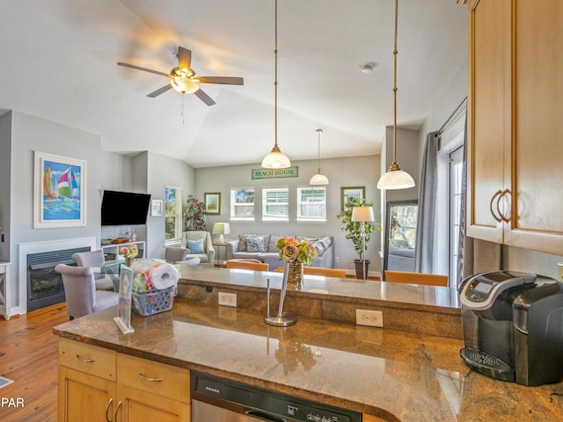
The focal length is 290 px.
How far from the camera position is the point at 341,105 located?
4.05 metres

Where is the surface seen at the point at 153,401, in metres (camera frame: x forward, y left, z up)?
(1.19, 0.54, -0.81)

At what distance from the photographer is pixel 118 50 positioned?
3.58 meters

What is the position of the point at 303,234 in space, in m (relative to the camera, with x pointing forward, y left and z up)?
(7.21, -0.53, -0.60)

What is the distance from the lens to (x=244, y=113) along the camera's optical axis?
18.2 ft

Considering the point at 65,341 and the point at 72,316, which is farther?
the point at 72,316

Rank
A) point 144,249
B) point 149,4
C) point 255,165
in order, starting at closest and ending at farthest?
1. point 149,4
2. point 144,249
3. point 255,165

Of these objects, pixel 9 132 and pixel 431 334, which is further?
pixel 9 132

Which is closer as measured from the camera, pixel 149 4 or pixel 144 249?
pixel 149 4

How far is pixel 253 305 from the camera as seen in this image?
1.73m

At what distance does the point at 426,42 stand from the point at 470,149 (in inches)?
55.5

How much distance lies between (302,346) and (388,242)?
13.5ft

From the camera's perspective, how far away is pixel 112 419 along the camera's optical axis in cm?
126

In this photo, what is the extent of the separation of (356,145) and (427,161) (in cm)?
313

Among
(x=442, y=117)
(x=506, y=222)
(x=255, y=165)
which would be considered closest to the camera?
(x=506, y=222)

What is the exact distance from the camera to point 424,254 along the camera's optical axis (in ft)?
11.4

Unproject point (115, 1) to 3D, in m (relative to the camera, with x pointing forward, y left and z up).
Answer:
(2.87, 1.71, 2.15)

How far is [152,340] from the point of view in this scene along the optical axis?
130 centimetres

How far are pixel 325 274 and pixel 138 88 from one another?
4.01m

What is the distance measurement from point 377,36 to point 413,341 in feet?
7.18

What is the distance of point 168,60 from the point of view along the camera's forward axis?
12.9 ft

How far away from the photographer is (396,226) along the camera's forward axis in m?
4.89

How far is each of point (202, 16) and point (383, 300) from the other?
279cm
